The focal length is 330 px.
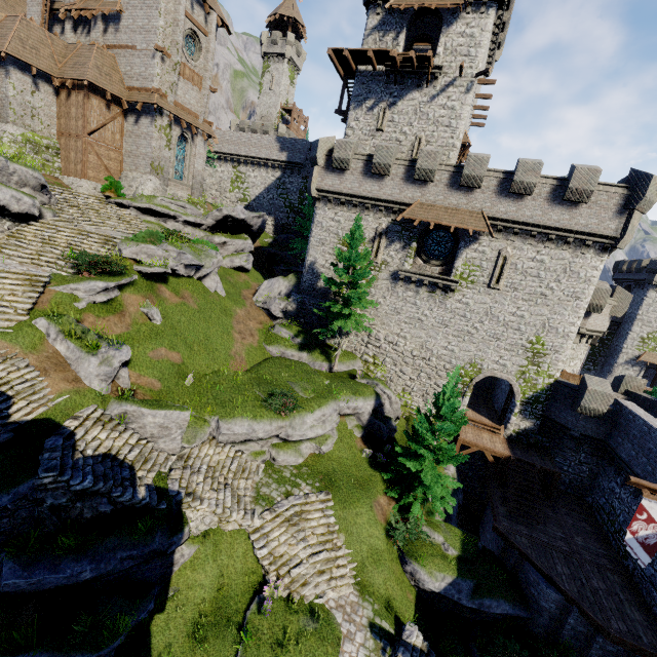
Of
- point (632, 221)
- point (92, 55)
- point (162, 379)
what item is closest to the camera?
point (162, 379)

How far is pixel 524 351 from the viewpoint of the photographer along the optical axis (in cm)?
2230

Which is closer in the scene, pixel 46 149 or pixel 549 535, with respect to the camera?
pixel 549 535

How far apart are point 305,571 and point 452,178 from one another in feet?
76.9

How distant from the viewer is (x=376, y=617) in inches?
514

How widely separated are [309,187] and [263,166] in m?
19.1

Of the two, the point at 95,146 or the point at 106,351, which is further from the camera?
the point at 95,146

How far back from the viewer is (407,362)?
24562mm

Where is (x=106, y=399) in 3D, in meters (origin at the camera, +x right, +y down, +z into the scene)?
(-9.10, 2.92, 13.45)

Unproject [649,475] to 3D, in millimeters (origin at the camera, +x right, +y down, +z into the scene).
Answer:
(15793, 7252, 16172)

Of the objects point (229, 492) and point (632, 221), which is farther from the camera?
point (632, 221)

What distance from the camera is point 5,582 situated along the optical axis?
877 cm

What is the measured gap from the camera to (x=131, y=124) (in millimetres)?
26156

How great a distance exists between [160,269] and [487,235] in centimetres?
2061

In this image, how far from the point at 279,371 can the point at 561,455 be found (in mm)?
19584

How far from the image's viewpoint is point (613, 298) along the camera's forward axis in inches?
976

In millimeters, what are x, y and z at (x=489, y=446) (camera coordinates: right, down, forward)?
(10584, 7743, 21641)

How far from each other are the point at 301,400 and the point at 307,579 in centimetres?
814

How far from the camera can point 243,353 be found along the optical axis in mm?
22156

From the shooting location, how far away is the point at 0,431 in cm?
1045

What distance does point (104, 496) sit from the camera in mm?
10547

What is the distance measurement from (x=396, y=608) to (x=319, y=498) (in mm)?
5316

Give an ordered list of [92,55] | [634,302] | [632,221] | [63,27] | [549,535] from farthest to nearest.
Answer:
[634,302]
[63,27]
[92,55]
[632,221]
[549,535]
